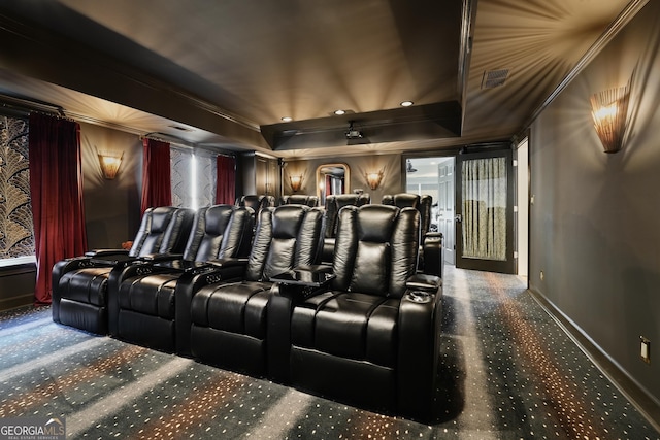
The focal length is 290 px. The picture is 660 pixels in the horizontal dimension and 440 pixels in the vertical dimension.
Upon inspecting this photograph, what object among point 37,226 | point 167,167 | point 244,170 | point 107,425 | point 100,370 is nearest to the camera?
point 107,425

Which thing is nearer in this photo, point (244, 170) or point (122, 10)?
point (122, 10)

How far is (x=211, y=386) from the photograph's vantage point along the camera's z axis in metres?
1.92

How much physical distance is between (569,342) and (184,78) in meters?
4.86

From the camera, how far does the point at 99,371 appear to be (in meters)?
2.08

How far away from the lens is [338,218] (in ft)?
8.32

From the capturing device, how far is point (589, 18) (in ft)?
6.08

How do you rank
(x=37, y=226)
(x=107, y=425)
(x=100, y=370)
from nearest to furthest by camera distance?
1. (x=107, y=425)
2. (x=100, y=370)
3. (x=37, y=226)

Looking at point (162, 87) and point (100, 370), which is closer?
point (100, 370)

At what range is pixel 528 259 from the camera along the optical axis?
416 centimetres

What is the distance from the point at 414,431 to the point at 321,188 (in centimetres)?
632

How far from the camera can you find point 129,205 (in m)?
4.45

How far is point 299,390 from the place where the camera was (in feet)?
6.15

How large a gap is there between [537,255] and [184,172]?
5736 mm

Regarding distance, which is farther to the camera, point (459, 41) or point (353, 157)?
point (353, 157)

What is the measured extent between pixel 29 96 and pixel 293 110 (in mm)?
3161

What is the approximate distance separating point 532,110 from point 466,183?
6.57 ft

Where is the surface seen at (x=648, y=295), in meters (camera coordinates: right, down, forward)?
(1.80, 0.43, 1.66)

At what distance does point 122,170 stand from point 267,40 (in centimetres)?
310

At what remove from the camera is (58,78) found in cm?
281

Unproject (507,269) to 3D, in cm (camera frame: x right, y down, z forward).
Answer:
(311, 87, 516)

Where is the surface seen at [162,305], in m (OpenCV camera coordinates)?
(-1.34, 0.69, 2.36)

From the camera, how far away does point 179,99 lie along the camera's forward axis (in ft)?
13.4
